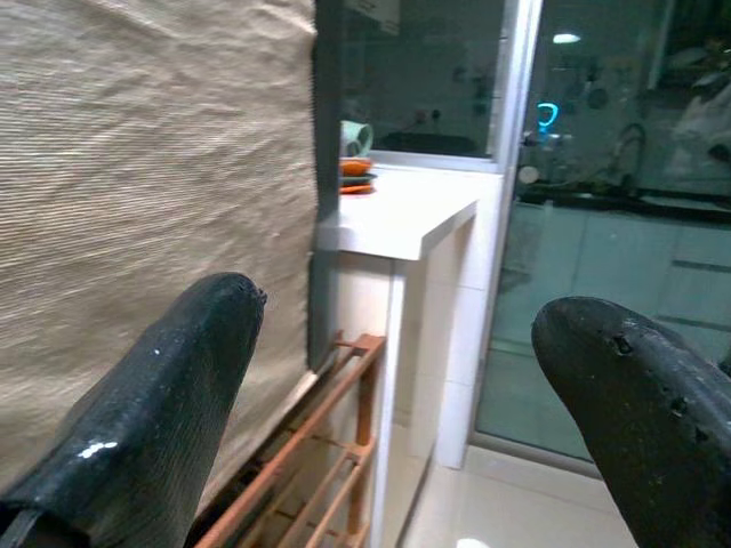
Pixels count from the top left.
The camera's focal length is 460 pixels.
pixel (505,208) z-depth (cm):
103.6
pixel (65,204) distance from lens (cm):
20.5
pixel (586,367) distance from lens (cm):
8.2
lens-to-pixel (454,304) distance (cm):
105.8
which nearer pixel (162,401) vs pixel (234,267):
pixel (162,401)
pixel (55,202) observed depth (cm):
20.1
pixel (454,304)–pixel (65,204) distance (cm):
92.3
